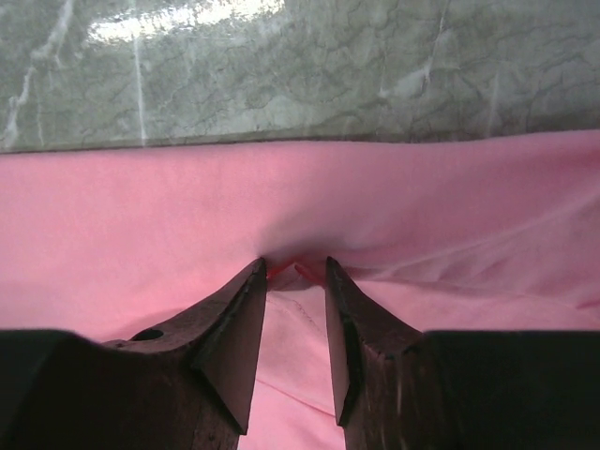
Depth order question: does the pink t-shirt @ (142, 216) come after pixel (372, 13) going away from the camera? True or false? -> True.
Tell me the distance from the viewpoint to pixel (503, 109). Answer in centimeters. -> Roughly 11.6 cm from the viewpoint.
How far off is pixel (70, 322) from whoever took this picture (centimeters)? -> It's 21.0 cm away.
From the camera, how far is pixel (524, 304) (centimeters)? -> Maybe 14.2 cm.
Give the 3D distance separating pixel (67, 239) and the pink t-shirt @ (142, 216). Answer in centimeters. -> Estimated: 4.8 cm.
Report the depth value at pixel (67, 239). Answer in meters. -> I'd say 0.175 m.
